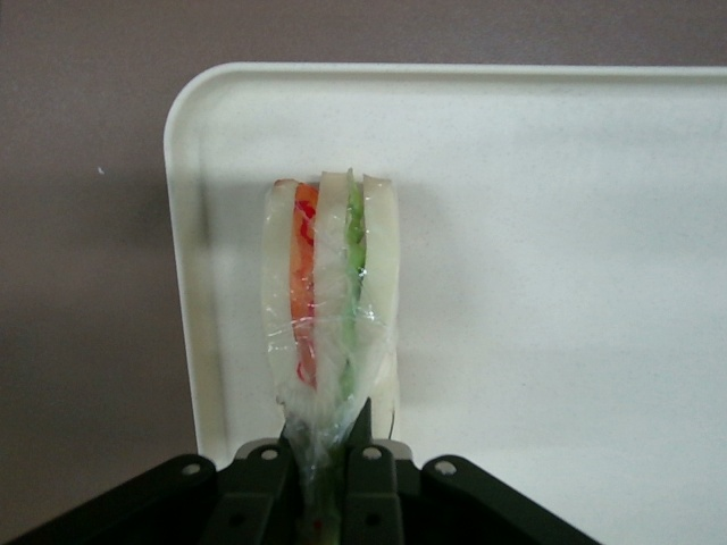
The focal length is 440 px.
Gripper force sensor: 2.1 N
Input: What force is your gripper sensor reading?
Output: 2.1 N
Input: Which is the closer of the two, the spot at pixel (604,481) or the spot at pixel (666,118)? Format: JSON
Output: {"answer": "spot at pixel (666,118)"}
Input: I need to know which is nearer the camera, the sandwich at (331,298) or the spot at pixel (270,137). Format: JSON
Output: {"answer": "sandwich at (331,298)"}
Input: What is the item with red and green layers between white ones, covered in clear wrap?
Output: It is a sandwich in clear plastic wrap.
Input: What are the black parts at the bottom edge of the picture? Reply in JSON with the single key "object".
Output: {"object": "gripper"}
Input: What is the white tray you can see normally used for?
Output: It is normally used for holding or carrying things such as food.
